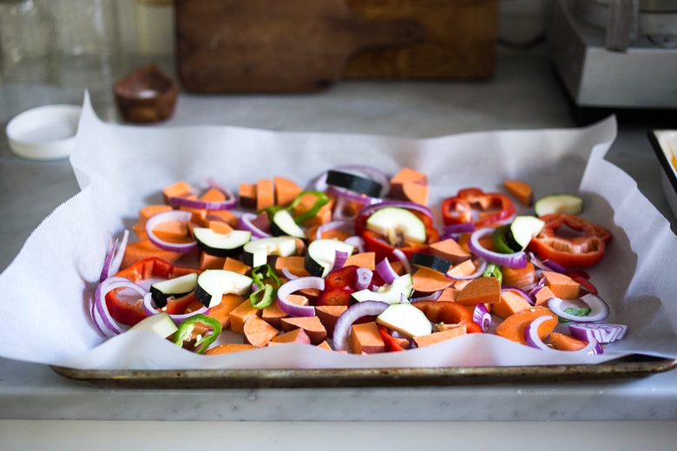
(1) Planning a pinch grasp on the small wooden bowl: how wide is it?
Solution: 6.7 cm
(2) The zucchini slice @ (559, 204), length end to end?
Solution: 4.6 cm
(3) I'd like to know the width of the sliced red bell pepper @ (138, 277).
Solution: 6.7 cm
